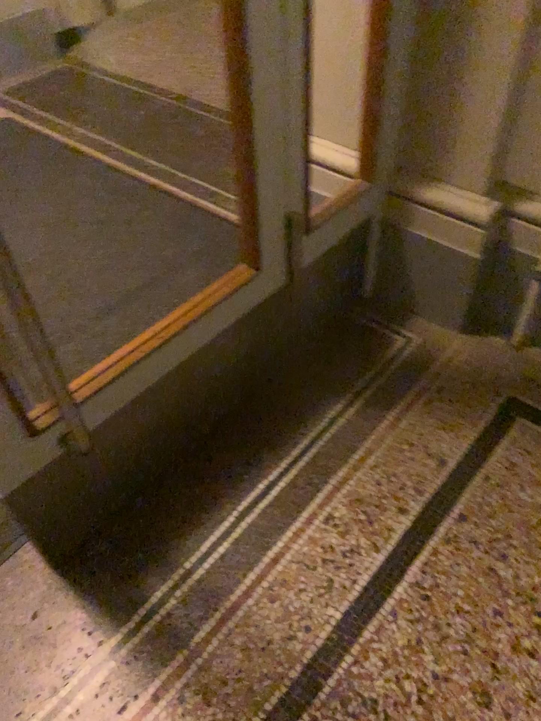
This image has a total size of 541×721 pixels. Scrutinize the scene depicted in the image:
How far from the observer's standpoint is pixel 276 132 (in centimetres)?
124

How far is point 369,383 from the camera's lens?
1729 mm

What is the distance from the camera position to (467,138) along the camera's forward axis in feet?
4.99

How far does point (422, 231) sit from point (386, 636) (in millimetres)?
1078

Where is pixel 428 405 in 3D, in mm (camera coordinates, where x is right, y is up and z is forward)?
(442, -146, 1664)

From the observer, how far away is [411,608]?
4.22 feet

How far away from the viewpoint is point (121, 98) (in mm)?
3135

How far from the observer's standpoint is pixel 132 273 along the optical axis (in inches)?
83.0

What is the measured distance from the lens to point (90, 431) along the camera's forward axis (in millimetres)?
1222

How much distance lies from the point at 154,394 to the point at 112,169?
1.63 m

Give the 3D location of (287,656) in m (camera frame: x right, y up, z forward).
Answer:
(0.04, -0.62, 1.23)

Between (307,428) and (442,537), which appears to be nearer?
(442,537)

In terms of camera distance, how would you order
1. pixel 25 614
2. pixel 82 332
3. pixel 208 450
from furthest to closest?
1. pixel 82 332
2. pixel 208 450
3. pixel 25 614

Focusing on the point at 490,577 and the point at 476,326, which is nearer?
the point at 490,577

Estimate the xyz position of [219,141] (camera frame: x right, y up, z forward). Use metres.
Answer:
(-0.23, 0.99, 2.79)

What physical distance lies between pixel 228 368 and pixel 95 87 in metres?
2.42

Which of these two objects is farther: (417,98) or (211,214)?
(211,214)

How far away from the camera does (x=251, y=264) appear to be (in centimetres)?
164

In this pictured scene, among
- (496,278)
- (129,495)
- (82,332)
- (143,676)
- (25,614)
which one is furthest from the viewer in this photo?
(82,332)

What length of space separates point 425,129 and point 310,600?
48.0 inches

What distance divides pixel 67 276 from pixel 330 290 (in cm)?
97

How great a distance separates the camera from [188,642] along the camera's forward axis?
1260 mm

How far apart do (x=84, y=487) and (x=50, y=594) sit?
10.3 inches
